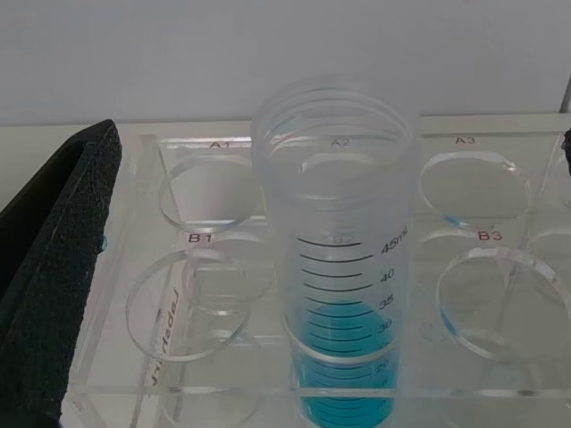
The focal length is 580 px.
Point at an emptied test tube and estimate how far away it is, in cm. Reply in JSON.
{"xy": [343, 230], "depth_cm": 9.8}
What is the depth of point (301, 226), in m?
0.100
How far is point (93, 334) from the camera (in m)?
0.223
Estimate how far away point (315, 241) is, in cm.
10.1
